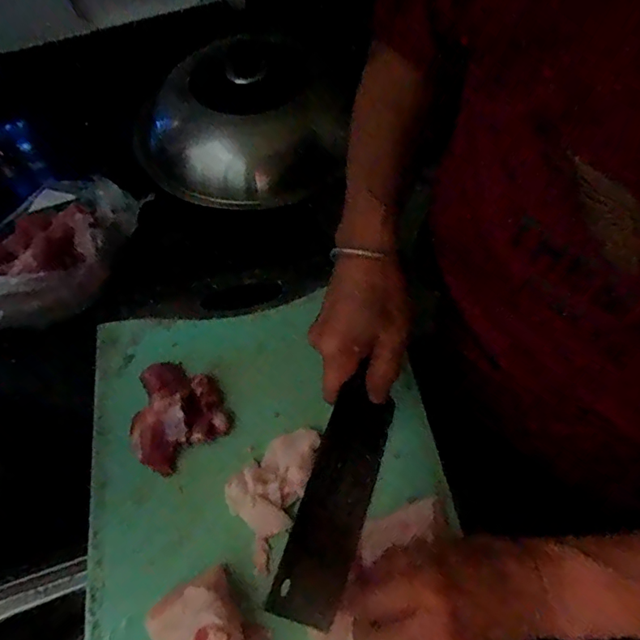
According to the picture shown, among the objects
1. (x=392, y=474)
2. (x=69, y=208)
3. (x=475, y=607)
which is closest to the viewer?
(x=475, y=607)

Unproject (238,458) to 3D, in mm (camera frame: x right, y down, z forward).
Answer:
(-72, 124, 427)

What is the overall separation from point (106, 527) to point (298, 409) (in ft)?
0.613

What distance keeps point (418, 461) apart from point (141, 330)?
29.7 centimetres

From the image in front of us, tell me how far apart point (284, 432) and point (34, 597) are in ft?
0.837

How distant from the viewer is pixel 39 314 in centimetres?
47.5

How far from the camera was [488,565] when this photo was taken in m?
0.300

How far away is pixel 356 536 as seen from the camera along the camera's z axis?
0.373m

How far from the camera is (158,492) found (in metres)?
0.414

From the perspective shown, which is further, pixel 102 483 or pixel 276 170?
pixel 276 170

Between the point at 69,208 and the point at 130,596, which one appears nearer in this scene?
the point at 130,596

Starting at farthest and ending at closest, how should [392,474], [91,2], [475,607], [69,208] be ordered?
[91,2] > [69,208] > [392,474] > [475,607]

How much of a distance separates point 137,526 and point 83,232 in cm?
30.2

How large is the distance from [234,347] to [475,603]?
292 mm

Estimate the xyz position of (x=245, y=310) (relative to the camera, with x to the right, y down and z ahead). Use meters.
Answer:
(-0.076, -0.010, 0.492)

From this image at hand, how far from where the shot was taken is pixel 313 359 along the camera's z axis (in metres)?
0.466

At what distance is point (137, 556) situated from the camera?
15.33 inches

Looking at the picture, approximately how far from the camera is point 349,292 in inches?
14.16

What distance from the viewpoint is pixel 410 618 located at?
0.959 ft

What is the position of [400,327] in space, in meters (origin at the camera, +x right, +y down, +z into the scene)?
(0.059, 0.006, 0.349)

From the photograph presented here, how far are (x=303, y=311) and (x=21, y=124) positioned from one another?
69.0cm

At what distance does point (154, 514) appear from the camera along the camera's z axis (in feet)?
1.333

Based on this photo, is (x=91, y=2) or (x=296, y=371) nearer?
(x=296, y=371)
